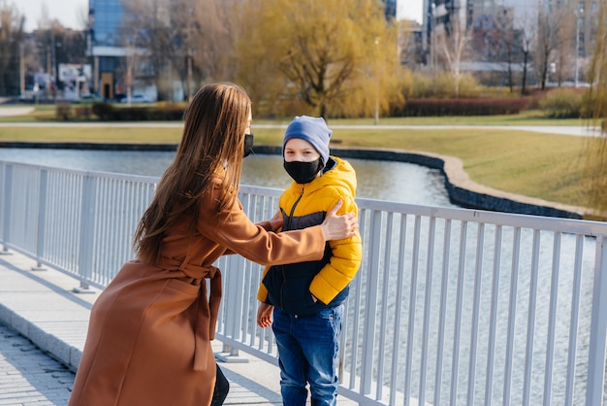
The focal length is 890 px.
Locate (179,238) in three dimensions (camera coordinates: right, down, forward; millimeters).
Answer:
(-408, 117, 2943)

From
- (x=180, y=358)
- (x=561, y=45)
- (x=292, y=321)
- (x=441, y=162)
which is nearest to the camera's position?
(x=180, y=358)

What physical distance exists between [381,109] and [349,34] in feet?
21.0

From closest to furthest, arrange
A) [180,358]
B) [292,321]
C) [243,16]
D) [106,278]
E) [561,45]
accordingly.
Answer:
1. [180,358]
2. [292,321]
3. [106,278]
4. [243,16]
5. [561,45]

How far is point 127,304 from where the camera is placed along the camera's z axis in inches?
113

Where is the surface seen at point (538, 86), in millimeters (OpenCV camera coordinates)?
(19660, -9688, 74625)

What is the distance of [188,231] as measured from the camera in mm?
2930

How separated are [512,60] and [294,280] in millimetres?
79715

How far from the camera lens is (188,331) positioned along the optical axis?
293 cm

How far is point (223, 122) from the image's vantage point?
9.62ft

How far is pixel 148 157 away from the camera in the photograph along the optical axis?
4559 centimetres

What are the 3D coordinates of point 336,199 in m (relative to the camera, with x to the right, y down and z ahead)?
(0.13, -0.01, 3.43)

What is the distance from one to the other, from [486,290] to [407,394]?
665 centimetres

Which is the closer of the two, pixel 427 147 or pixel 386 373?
pixel 386 373

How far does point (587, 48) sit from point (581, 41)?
50.9m

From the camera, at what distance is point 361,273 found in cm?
447

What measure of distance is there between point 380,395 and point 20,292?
4.38m

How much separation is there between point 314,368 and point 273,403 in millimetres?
1336

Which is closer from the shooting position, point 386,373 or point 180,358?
point 180,358

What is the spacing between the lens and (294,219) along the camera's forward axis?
3.52m

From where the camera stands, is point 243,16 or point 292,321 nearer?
point 292,321

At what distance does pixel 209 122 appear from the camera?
2932 mm

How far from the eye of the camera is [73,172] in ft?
26.4
